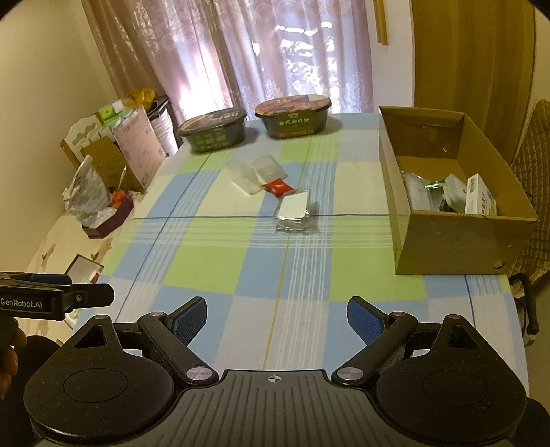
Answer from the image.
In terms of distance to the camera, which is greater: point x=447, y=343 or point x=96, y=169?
Point x=96, y=169.
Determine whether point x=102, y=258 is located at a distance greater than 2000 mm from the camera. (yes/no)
No.
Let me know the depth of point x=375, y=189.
Approximately 479 mm.
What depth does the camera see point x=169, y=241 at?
Approximately 506 mm.
